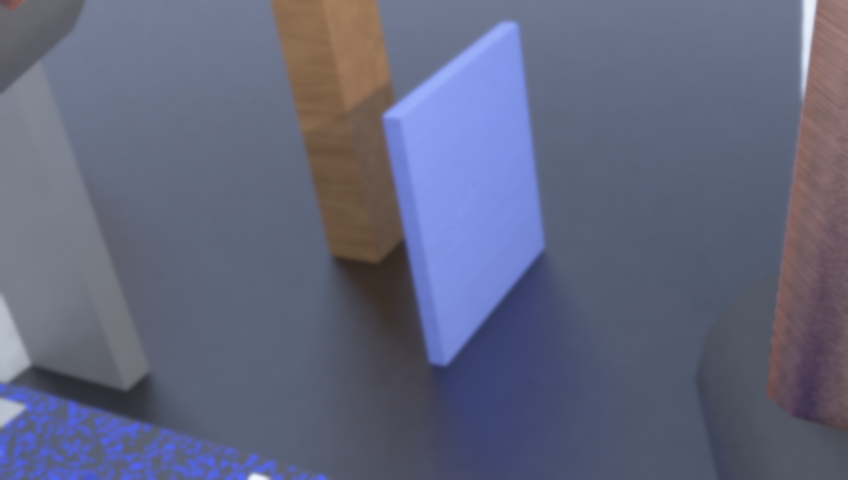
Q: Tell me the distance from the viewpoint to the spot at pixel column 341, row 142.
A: 2.23 metres
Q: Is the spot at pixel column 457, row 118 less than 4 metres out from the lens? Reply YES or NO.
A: YES
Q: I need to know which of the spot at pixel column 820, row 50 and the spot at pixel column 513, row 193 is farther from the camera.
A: The spot at pixel column 513, row 193
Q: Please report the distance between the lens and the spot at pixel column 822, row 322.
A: 0.26 metres
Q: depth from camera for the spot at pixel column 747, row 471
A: 0.29 metres
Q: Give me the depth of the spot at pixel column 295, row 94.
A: 2.22 metres
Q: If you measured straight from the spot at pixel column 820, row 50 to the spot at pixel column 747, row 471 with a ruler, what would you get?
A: 0.12 metres
